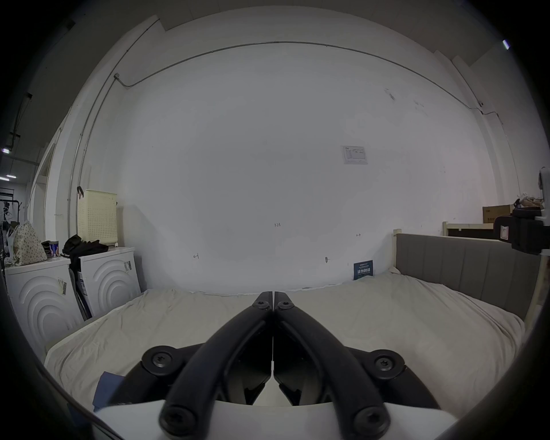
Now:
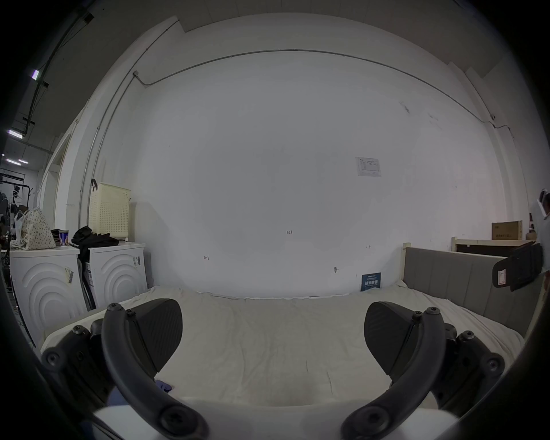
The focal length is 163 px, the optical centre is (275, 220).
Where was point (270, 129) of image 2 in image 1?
[253, 122]
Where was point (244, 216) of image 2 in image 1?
[231, 212]
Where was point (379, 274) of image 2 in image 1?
[371, 262]
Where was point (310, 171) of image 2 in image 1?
[295, 162]
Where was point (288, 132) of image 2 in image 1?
[271, 125]
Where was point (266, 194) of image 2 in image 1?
[252, 188]
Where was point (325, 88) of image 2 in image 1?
[308, 79]
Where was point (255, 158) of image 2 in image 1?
[238, 152]
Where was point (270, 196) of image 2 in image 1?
[256, 190]
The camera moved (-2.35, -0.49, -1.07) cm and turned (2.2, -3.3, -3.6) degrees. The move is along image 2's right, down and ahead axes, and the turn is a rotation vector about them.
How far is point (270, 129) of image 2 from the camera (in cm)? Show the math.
Match in image 1: (253, 122)
Lens distortion: too large to triangulate
Depth ≈ 120.9 cm
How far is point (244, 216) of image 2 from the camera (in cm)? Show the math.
Match in image 1: (231, 212)
Lens distortion: small
Without the rotation = (231, 212) rotated by (-2.2, 3.3, 3.6) degrees = (241, 216)
Parallax in x = 241 - 244 = -3 px, too small to triangulate
Depth ≈ 118.2 cm
